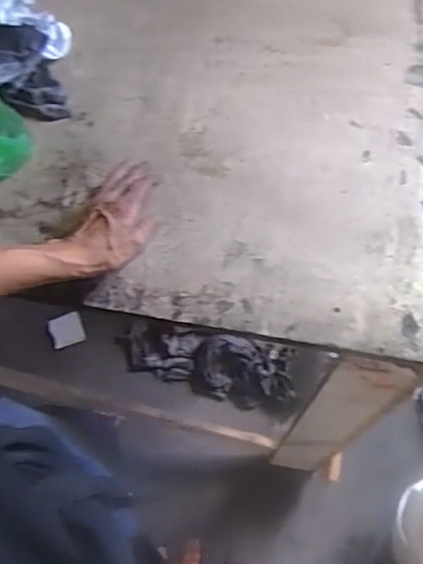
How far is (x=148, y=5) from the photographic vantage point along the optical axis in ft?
3.094

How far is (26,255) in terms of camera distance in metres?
0.612

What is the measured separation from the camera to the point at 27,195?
0.780 m

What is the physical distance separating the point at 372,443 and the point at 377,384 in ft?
2.479

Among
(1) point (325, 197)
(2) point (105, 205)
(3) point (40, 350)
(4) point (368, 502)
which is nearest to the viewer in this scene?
(2) point (105, 205)

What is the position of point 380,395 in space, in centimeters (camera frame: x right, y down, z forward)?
(23.7, 15.9, 80.2)

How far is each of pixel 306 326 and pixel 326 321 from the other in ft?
0.083

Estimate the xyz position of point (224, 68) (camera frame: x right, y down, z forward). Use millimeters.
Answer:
(21, -320, 880)

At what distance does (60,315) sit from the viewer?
1.552 meters

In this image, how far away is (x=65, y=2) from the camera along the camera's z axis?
949mm

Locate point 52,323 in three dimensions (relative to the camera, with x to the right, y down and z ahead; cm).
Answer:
(-40.0, 10.5, 154.3)

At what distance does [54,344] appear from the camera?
1.540m

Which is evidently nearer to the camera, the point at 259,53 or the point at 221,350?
the point at 259,53

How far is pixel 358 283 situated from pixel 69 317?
3.286 feet

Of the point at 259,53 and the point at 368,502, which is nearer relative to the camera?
the point at 259,53

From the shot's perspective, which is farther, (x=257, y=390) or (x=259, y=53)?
(x=257, y=390)

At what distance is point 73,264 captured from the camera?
645 millimetres

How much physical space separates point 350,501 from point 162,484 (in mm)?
457

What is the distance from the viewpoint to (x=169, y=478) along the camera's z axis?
145.8 cm

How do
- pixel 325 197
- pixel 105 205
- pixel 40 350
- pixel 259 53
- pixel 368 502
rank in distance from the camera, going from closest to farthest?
1. pixel 105 205
2. pixel 325 197
3. pixel 259 53
4. pixel 368 502
5. pixel 40 350

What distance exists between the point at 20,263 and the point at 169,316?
0.180 m

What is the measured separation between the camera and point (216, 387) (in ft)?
4.875

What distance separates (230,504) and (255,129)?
96.3 cm
